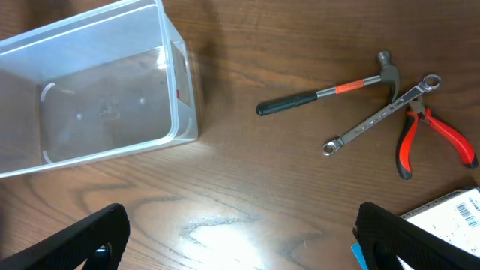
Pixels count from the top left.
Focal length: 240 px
From the end effector fingertips to the container at pixel (97,98) it is 40 cm.
I need to move sideways to line up with the hammer at pixel (388,77), and the move is 19 cm right.
The gripper's remaining advance to be level with the pliers at pixel (418,112) is 20 cm.
For alignment with the pliers at pixel (418,112), the direction of travel is right.
As far as I can tell, the hammer at pixel (388,77) is 30 cm from the camera.
From the hand camera's perspective, the hammer at pixel (388,77) is offset from the gripper centerline by 1 cm up.
